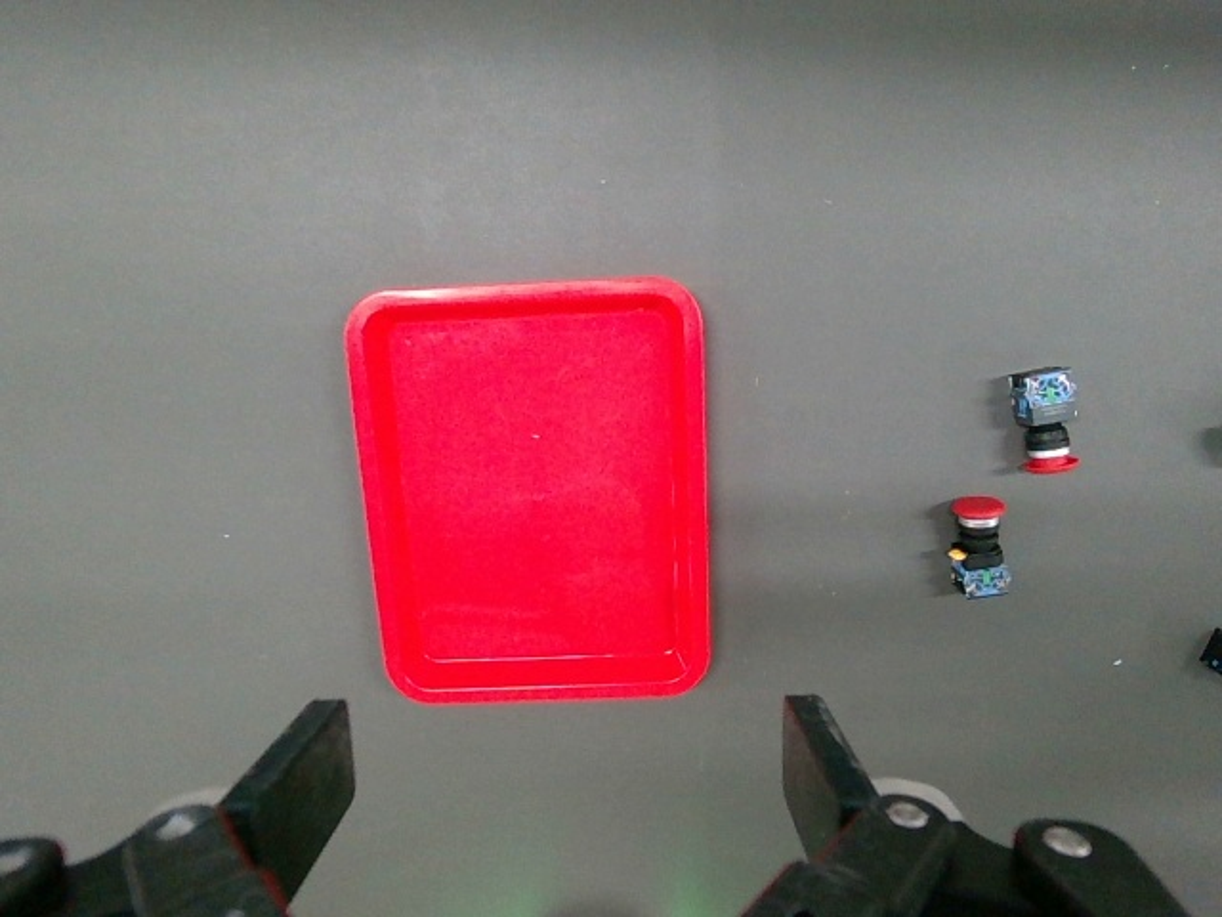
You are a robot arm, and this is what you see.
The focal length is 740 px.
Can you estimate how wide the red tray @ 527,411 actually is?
I'd put it at 10.5 in.
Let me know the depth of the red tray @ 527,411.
It's 23.1 in away.
